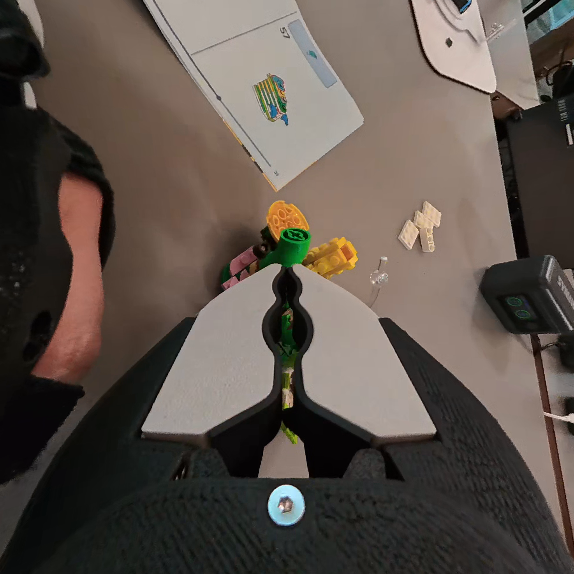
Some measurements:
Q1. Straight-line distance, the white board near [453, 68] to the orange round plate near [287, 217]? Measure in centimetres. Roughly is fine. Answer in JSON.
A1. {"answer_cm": 36}

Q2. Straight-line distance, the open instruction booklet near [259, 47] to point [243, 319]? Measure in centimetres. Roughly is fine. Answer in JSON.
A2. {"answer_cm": 23}

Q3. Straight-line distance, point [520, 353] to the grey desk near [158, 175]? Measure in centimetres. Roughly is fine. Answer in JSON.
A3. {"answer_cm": 41}

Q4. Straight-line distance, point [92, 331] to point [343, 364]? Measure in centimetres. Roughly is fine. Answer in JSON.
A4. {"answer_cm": 7}

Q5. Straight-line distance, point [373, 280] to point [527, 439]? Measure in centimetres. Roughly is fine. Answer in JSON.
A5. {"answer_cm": 28}

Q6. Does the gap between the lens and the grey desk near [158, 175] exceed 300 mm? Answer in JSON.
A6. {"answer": false}

